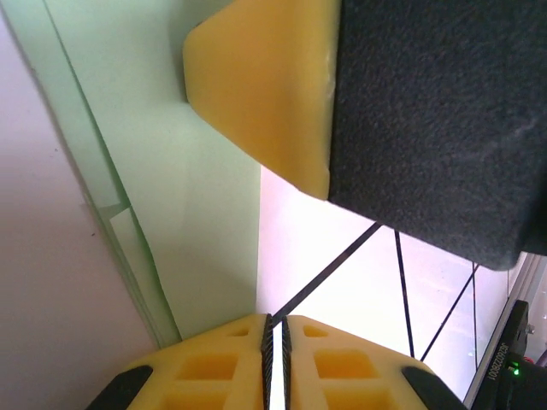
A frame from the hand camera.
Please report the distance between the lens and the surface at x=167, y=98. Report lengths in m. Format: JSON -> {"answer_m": 0.071}
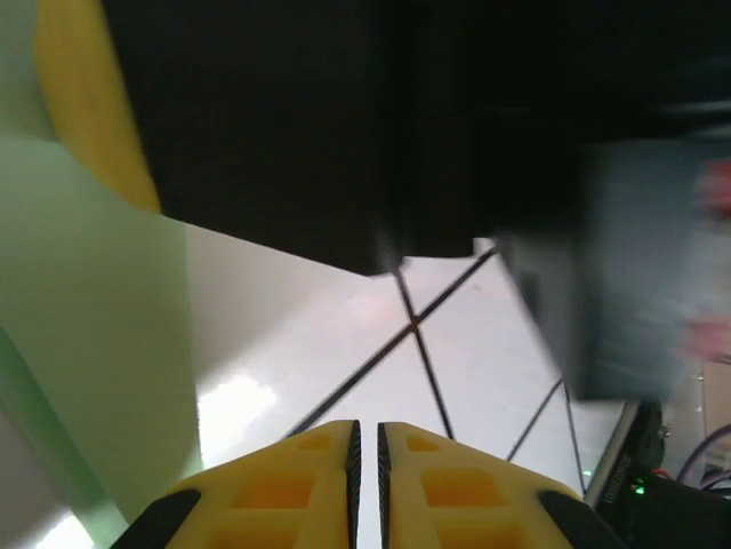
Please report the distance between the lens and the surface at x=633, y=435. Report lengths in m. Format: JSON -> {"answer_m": 0.351}
